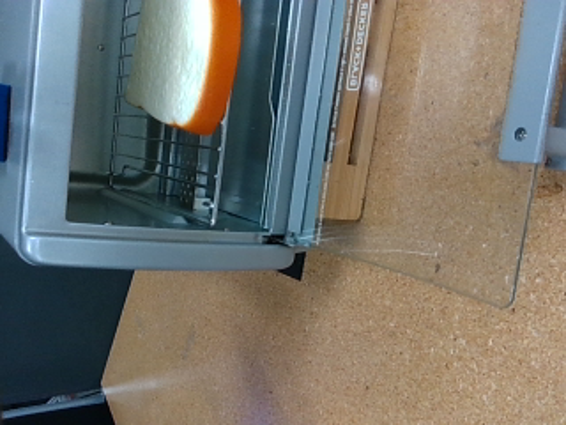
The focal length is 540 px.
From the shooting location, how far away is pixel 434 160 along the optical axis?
385mm

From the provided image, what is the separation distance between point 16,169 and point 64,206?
39 millimetres

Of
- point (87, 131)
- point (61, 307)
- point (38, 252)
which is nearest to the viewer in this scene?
point (38, 252)

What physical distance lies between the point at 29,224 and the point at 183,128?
4.41 inches

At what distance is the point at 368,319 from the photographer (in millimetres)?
431

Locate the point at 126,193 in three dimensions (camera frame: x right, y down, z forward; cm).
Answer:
(-15.7, -1.7, 51.3)

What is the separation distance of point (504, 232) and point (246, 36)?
9.33 inches

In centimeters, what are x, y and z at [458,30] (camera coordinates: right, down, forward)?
(11.4, -12.4, 37.4)

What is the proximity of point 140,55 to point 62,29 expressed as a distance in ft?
0.354

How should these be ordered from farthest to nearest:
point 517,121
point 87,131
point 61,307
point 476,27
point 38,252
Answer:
point 61,307 → point 87,131 → point 476,27 → point 38,252 → point 517,121

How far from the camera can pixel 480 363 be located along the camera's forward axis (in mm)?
351

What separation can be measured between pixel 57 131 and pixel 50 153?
13 millimetres

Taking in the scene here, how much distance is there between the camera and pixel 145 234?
0.347m

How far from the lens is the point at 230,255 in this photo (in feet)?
1.222

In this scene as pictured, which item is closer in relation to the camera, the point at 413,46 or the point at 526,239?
the point at 526,239

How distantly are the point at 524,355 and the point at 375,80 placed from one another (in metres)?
0.223

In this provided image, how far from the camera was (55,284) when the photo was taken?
77.6cm

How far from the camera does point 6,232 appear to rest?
35.0 cm

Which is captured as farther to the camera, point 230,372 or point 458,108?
point 230,372

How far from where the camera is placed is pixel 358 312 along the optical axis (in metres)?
0.441

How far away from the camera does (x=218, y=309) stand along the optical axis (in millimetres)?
621

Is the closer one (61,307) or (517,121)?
(517,121)

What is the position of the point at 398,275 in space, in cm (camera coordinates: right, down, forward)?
(8.1, 4.8, 40.9)
